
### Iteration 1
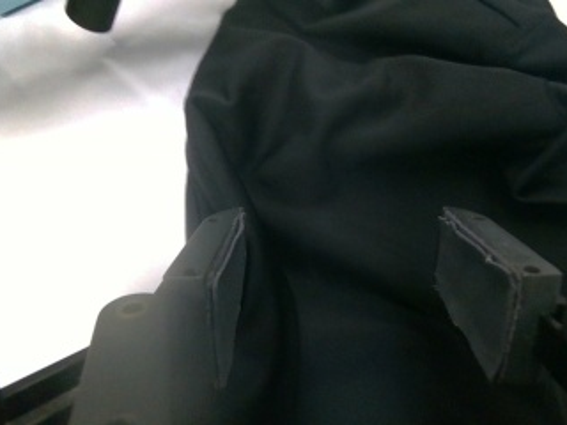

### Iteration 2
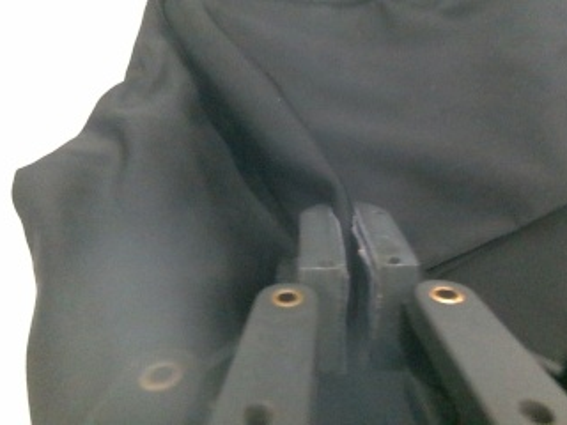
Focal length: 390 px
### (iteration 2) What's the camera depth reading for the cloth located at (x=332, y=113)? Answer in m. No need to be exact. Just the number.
0.14

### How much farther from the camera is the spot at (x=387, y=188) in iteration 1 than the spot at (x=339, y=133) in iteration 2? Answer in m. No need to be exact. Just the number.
0.03

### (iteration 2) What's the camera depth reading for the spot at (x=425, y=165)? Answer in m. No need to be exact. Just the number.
0.13

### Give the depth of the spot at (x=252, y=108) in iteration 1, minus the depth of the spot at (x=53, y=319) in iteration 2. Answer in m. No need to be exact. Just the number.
0.11

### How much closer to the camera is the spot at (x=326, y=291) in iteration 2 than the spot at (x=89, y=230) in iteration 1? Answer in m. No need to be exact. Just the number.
0.09

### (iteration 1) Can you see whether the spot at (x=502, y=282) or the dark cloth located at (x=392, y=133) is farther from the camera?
dark cloth located at (x=392, y=133)

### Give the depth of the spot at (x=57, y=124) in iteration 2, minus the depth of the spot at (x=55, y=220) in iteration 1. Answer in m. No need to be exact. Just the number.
-0.03

